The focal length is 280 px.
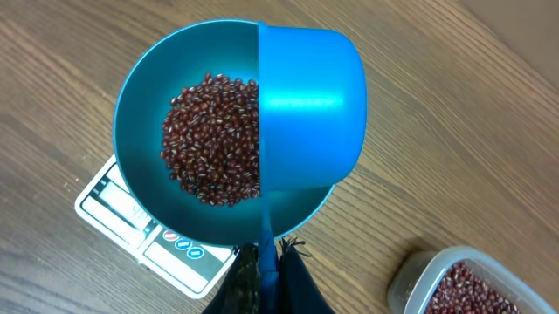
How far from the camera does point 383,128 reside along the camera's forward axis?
13.26 inches

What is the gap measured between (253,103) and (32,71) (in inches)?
8.77

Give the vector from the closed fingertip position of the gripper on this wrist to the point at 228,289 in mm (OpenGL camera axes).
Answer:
(-11, 5, 31)

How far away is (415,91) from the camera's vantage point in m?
0.35

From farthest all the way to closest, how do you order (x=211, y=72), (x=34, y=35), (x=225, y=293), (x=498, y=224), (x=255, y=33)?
1. (x=498, y=224)
2. (x=34, y=35)
3. (x=211, y=72)
4. (x=255, y=33)
5. (x=225, y=293)

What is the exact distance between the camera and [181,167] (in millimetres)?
247

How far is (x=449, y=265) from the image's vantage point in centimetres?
25.8

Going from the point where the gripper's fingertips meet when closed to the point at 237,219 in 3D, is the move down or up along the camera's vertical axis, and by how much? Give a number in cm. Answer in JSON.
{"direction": "down", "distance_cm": 2.0}

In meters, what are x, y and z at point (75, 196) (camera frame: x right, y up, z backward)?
(-0.197, -0.040, -0.275)

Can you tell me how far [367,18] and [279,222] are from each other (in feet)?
0.90

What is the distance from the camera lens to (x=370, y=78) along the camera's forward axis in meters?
0.34

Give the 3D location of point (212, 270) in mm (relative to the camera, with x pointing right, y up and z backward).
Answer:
(-62, -112, -275)

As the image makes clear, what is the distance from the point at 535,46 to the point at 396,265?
34.4cm

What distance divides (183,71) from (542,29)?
458mm

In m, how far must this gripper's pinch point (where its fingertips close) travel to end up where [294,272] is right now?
0.03

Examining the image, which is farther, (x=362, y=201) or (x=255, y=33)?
(x=362, y=201)

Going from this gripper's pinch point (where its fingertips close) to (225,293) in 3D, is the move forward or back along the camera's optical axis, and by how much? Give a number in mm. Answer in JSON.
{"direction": "back", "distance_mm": 33}

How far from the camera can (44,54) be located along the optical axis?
0.28 metres

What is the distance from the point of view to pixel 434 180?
344mm

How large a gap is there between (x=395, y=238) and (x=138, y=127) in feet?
0.96

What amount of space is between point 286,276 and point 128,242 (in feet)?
0.82

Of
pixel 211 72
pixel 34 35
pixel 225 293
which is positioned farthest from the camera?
pixel 34 35

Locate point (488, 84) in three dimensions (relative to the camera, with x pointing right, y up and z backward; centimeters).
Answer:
(27.8, 9.4, -36.9)

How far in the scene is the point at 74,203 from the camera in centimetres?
27.5

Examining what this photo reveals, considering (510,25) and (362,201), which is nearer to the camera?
(362,201)

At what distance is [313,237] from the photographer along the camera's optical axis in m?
0.31

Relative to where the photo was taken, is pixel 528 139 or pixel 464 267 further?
pixel 528 139
